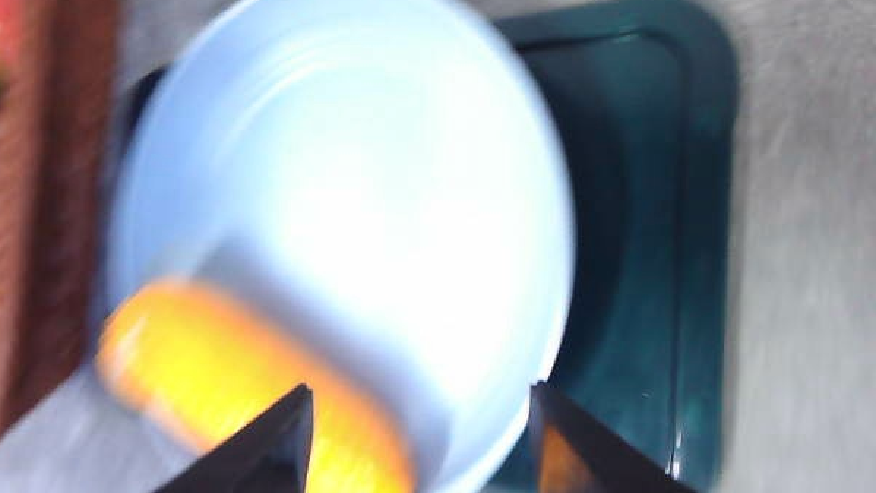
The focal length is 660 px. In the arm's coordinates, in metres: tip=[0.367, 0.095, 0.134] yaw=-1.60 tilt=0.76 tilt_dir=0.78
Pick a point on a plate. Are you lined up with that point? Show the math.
Plate: at (380, 160)
Going straight down, the gripper lands at: (600, 377)
Offset right in the image ~ -0.076 m
Offset up in the image ~ 0.076 m
Image right, in the arm's axes = (cos(yaw), sin(yaw)) = (cos(-1.60), sin(-1.60)) = (-0.029, -1.000)
Image up, in the arm's axes = (-sin(yaw), cos(yaw)) = (1.000, -0.029)
Move = offset right * image right + offset up * image up = -0.076 * (-0.029, -1.000) + 0.076 * (1.000, -0.029) = (0.078, 0.074) m
New position = tip + move = (0.367, 0.095) + (0.078, 0.074) = (0.445, 0.169) m
Distance to move = sqrt(0.078**2 + 0.074**2) = 0.108 m
Lined up (within 0.02 m)? 0.108 >= 0.02, so no
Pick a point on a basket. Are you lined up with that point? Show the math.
Basket: at (13, 233)
Going straight down, the gripper lands at: (600, 377)
Offset right in the image ~ -0.223 m
Offset up in the image ~ 0.051 m
Image right, in the arm's axes = (cos(yaw), sin(yaw)) = (cos(-1.60), sin(-1.60)) = (-0.029, -1.000)
Image up, in the arm's axes = (-sin(yaw), cos(yaw)) = (1.000, -0.029)
Move = offset right * image right + offset up * image up = -0.223 * (-0.029, -1.000) + 0.051 * (1.000, -0.029) = (0.057, 0.222) m
New position = tip + move = (0.367, 0.095) + (0.057, 0.222) = (0.424, 0.317) m
Distance to move = sqrt(0.057**2 + 0.222**2) = 0.229 m
Lined up (within 0.02 m)? 0.229 >= 0.02, so no
